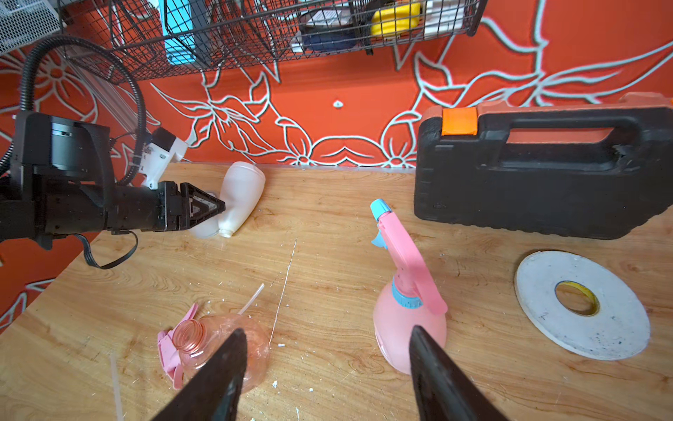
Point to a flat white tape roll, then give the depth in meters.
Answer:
(578, 302), 0.294 meters

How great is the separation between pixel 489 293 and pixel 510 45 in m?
0.330

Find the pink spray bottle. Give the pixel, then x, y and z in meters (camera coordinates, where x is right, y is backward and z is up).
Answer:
(401, 328), at (0.070, -0.230, -0.112)

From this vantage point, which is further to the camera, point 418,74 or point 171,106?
point 171,106

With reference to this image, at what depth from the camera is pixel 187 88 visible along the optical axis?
55.4cm

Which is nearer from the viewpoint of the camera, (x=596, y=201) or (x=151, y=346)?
(x=596, y=201)

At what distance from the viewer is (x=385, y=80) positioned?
1.368 ft

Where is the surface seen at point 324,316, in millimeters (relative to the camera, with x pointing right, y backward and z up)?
(-7, -351, -155)

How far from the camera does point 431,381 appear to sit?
0.250ft

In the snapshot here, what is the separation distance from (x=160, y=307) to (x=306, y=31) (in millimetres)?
476

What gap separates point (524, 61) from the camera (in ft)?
1.135

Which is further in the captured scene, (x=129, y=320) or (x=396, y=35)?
(x=129, y=320)

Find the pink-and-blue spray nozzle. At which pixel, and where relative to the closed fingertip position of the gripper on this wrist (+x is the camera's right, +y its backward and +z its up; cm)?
[401, 247], offset (5.4, -8.5, 2.0)

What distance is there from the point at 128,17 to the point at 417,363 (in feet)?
2.191

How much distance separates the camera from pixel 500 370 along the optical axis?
0.271 meters

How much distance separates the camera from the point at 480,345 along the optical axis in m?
0.289

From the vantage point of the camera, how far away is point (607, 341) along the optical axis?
0.260 metres

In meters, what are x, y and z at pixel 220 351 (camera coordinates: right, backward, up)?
(-0.036, -0.079, -0.046)

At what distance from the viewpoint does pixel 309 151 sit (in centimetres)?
58.1

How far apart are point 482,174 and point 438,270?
5.77 inches
